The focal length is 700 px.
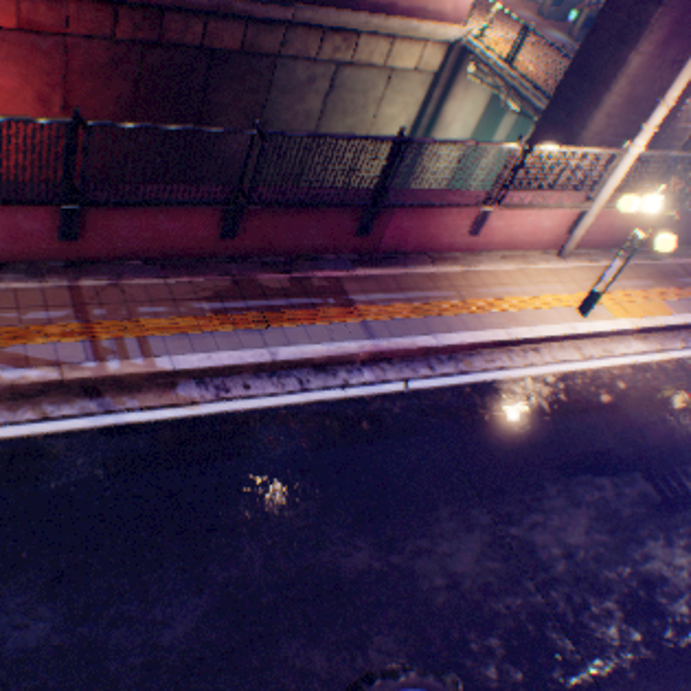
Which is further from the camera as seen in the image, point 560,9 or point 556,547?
point 560,9

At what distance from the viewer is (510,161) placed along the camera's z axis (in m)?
11.7

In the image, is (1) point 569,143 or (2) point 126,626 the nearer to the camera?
(2) point 126,626

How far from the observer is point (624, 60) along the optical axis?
44.8 ft

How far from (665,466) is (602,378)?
1.68 m

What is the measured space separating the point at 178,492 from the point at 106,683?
213cm

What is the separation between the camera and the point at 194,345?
8995 millimetres

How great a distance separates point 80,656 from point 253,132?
630 centimetres

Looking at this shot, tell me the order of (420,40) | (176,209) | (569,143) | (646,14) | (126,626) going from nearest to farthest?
(126,626) < (176,209) < (646,14) < (569,143) < (420,40)

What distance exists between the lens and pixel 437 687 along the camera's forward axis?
7.13 meters

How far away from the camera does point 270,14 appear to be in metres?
18.9

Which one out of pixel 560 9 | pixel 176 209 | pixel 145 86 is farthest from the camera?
pixel 560 9

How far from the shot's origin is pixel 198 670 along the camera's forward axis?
6.36 m

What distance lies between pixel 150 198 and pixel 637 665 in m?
7.84

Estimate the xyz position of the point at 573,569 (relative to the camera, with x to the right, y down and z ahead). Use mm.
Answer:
(2608, 2641, 8835)

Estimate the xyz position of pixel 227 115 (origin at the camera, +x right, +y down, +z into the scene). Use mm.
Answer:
(-3686, -6967, 20787)

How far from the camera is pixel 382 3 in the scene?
20.7 metres

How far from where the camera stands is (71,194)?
27.9 ft

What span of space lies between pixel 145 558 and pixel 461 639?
11.1 feet

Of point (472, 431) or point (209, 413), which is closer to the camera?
point (209, 413)

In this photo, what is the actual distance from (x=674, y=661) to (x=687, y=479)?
3.10m

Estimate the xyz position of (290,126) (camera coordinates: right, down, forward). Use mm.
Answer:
(-1873, -6960, 22101)

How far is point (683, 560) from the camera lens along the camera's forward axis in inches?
377
